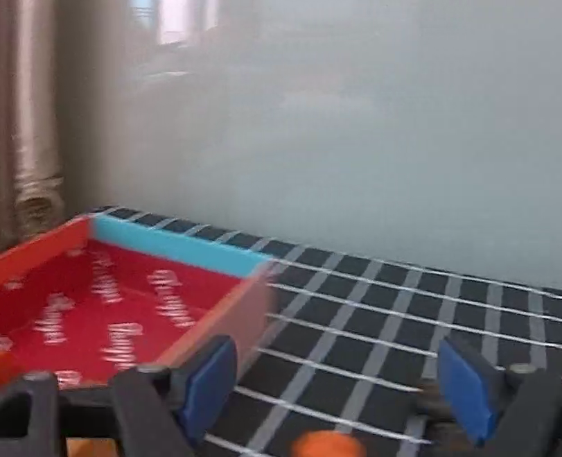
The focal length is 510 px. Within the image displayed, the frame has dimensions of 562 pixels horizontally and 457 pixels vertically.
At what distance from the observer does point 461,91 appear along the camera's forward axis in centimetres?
47.3

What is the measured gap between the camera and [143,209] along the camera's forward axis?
662 millimetres

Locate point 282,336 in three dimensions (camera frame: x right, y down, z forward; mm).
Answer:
(0, 80, 377)

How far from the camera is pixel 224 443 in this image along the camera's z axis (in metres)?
0.270

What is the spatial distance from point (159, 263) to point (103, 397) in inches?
12.67

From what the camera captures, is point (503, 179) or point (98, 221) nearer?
point (98, 221)

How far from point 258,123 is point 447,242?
24.3cm

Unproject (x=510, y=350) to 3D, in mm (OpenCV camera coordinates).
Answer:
(175, 95, 362)

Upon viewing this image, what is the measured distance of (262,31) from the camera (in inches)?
21.00

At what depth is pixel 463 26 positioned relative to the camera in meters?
0.453

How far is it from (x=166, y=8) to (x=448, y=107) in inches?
13.67

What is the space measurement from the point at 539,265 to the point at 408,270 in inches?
5.64

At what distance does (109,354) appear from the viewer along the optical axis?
1.097ft

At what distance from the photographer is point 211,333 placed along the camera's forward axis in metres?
0.280

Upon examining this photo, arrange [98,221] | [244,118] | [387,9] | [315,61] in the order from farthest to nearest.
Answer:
[244,118], [315,61], [387,9], [98,221]

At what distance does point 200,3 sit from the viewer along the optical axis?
0.550 meters

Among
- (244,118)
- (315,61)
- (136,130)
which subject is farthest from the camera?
(136,130)

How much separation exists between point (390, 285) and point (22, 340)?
0.316m

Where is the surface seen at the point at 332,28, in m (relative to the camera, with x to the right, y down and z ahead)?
(0.050, -0.207, 0.504)

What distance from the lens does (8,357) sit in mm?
288

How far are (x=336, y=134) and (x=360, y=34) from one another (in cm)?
10.8

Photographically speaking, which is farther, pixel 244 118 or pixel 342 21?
pixel 244 118
